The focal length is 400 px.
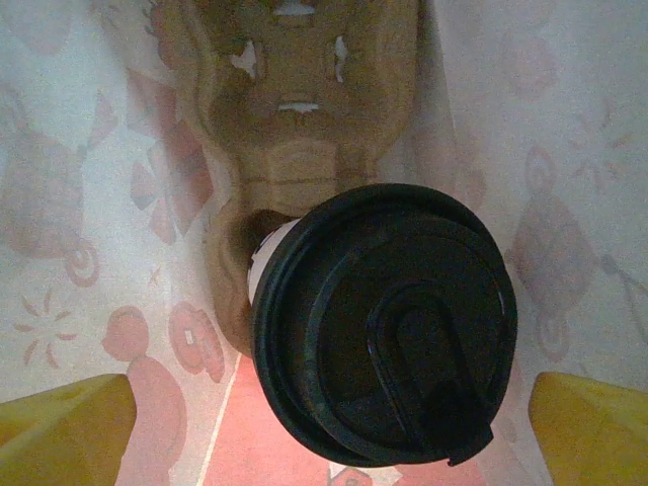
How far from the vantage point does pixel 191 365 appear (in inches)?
7.05

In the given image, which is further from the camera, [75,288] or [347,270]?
[75,288]

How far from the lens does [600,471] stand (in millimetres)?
71

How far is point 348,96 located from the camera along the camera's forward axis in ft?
0.65

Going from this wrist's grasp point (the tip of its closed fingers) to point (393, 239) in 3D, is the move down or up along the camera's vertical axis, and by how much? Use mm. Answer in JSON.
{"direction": "up", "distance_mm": 36}

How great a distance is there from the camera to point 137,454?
0.13 meters

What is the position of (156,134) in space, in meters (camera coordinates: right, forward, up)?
(-0.070, 0.164, 0.047)

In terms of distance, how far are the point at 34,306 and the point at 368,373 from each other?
0.291 ft

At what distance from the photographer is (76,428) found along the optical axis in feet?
0.24

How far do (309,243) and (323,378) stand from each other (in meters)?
0.04

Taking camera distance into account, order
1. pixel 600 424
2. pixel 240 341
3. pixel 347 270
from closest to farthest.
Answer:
1. pixel 600 424
2. pixel 347 270
3. pixel 240 341

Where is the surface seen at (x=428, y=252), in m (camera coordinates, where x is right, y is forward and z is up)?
(0.027, 0.102, -0.001)

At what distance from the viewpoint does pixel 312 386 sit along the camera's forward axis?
0.321ft

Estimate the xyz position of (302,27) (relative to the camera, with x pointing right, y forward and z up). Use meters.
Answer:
(-0.011, 0.193, 0.107)

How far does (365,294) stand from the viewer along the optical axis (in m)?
0.10

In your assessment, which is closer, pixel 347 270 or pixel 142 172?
pixel 347 270

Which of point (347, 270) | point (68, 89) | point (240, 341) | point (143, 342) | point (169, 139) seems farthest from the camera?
point (240, 341)

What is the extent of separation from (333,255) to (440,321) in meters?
0.03

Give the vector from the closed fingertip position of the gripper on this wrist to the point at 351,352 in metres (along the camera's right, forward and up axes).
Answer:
(0.005, 0.008, 0.008)

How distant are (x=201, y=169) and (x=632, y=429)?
0.19 m

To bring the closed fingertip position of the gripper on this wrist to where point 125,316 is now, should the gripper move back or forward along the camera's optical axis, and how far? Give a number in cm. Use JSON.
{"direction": "forward", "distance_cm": 4.5}

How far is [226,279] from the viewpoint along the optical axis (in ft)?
0.67

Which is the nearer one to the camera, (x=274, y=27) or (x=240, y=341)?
(x=274, y=27)

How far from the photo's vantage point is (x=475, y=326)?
109mm

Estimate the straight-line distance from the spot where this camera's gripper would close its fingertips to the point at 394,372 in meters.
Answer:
0.02

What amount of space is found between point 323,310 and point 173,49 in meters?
0.14

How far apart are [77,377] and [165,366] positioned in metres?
0.05
